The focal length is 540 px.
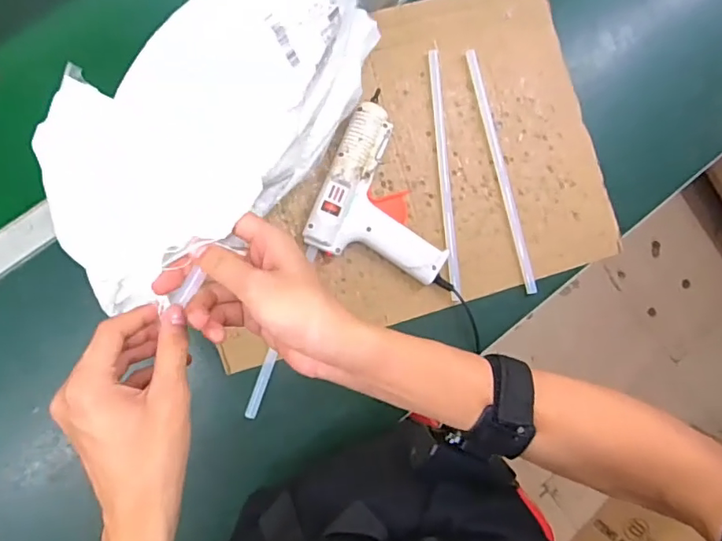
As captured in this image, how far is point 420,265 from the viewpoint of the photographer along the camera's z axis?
0.61m

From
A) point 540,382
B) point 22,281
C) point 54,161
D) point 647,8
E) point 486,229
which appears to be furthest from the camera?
point 647,8

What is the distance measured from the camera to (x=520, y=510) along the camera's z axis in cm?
39.8

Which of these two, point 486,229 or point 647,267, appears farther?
point 647,267

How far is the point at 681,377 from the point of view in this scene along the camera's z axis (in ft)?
4.87

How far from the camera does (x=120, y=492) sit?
30.7 cm

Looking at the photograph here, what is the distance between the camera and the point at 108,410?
12.08 inches

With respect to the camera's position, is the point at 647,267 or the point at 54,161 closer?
the point at 54,161

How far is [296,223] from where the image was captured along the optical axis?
0.62m

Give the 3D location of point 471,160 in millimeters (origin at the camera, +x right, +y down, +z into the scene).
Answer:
(134, -135, 659)

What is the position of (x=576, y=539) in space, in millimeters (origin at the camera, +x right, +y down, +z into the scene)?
(541, 674, 1381)

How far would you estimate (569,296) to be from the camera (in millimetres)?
1437

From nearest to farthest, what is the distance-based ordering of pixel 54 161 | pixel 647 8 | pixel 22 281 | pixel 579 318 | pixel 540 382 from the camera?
pixel 54 161
pixel 540 382
pixel 22 281
pixel 647 8
pixel 579 318

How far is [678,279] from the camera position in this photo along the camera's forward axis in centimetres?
149.2

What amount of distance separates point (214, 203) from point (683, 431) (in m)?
0.34

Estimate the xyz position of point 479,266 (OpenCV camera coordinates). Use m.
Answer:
(0.141, -0.006, 0.646)

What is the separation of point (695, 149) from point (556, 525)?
1.08m

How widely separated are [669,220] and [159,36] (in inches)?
58.80

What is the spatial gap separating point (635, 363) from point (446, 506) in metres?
1.29

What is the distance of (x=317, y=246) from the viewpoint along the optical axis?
0.60 meters

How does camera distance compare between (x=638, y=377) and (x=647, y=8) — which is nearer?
(x=647, y=8)

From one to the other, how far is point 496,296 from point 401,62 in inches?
11.92

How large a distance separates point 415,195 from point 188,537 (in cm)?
45.1
